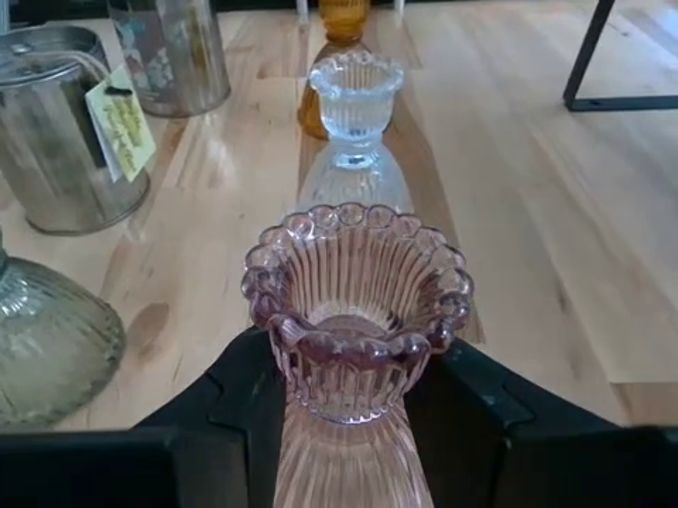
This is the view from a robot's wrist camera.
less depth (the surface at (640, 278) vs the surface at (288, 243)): the surface at (288, 243)
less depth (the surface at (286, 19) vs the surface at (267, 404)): the surface at (267, 404)
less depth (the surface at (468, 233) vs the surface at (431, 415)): the surface at (431, 415)
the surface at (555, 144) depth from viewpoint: 318 millimetres
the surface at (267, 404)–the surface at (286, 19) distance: 519 millimetres
